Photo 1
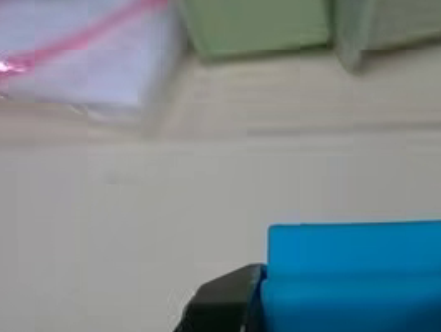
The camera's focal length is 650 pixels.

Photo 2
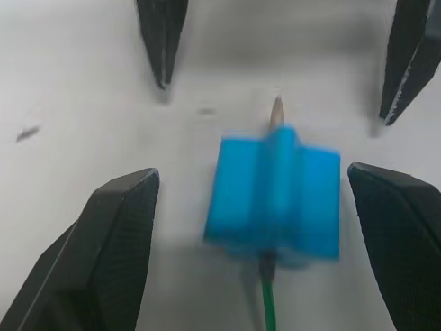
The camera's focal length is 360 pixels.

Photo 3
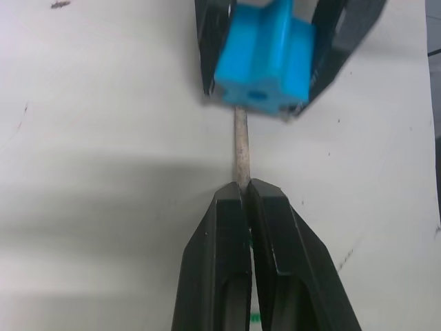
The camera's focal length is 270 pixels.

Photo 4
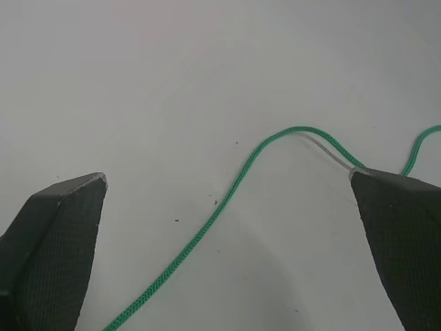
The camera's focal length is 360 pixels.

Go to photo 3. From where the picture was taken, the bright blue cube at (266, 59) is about 0.081m away.
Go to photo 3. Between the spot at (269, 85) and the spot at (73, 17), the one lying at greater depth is the spot at (73, 17).
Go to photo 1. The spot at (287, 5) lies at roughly 0.300m from the camera.
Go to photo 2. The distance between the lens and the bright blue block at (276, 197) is 0.083m.
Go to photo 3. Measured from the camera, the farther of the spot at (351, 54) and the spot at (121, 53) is the spot at (121, 53).
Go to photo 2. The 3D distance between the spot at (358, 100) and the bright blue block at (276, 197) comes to 0.063m.
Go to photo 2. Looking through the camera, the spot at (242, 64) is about 0.131m away.
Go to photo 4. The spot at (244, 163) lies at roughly 0.179m from the camera.
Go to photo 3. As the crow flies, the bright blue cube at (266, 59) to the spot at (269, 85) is 0.008m.
